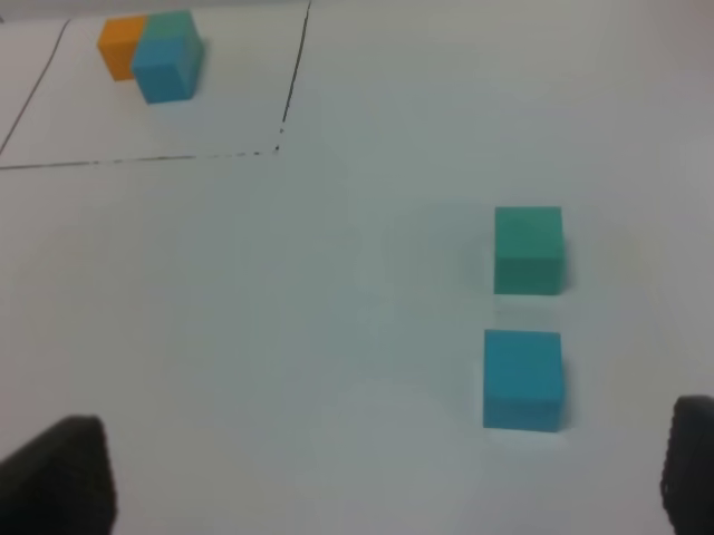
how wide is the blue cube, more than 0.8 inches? yes
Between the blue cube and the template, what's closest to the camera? Pretty sure it's the blue cube.
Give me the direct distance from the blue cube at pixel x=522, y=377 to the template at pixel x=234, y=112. Around 14.1 inches, point to point.
